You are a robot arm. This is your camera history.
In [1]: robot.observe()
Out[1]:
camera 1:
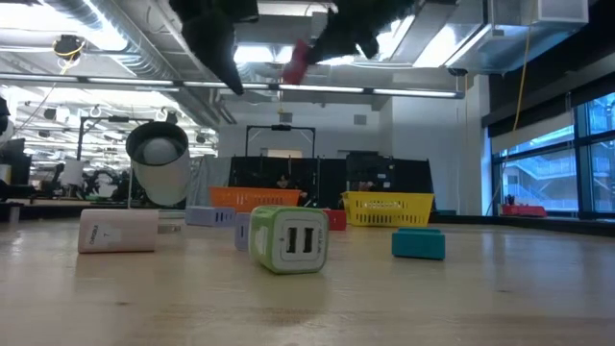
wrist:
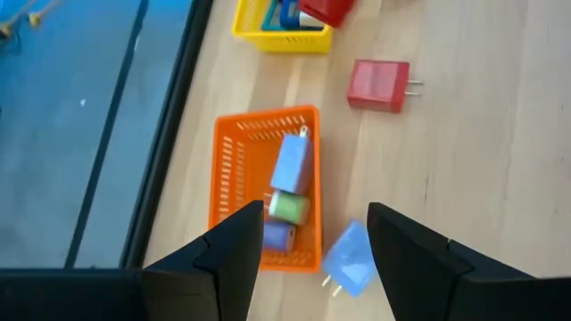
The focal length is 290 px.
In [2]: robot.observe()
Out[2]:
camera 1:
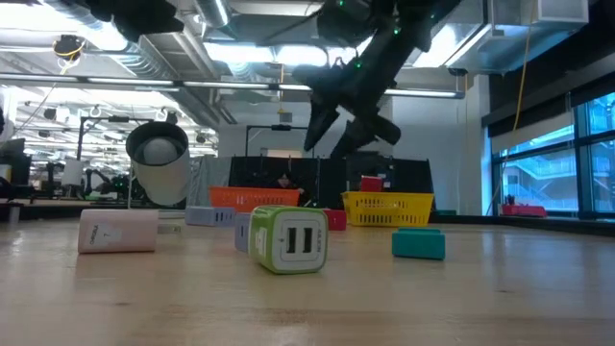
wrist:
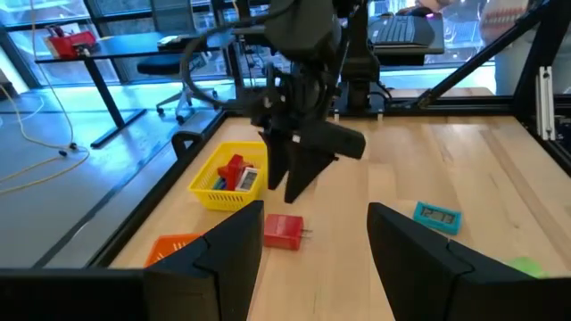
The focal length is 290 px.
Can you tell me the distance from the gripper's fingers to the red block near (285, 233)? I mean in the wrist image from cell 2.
31.8 cm
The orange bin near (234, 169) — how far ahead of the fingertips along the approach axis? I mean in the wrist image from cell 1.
20.8 cm
